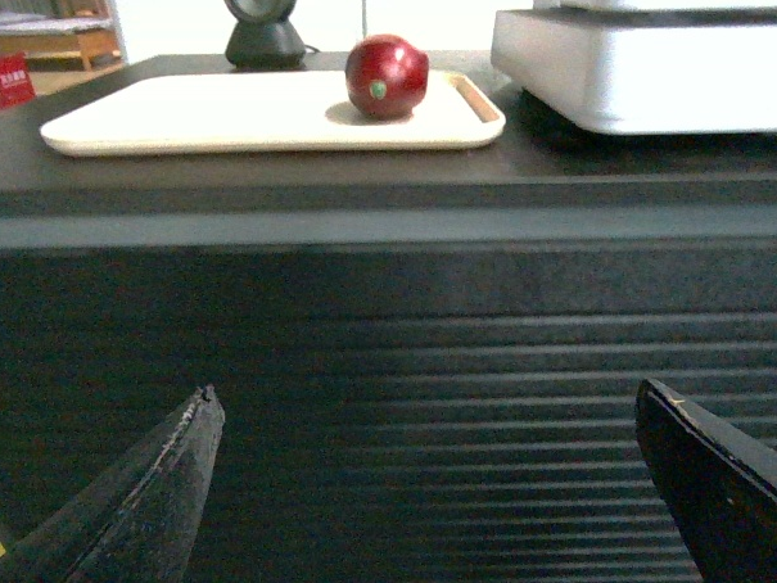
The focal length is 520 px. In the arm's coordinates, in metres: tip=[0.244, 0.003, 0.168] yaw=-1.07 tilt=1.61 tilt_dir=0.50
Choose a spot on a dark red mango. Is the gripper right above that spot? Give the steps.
Dark red mango: pixel (385, 77)
Going straight down, the gripper lands at: (417, 514)
Error right in the image: about -0.003 m
Error up in the image: about 0.301 m
Image right, in the arm's axes = (cos(yaw), sin(yaw)) = (cos(-1.07), sin(-1.07)) = (0.480, -0.877)
Image up, in the arm's axes = (-sin(yaw), cos(yaw)) = (0.877, 0.480)
Move = error right * image right + error up * image up = -0.003 * (0.480, -0.877) + 0.301 * (0.877, 0.480) = (0.263, 0.147) m
New position = tip + move = (0.244, 0.003) + (0.263, 0.147) = (0.507, 0.150) m
Length of the move = sqrt(0.263^2 + 0.147^2) = 0.301 m
Lined up (within 0.02 m)? 0.301 >= 0.02, so no
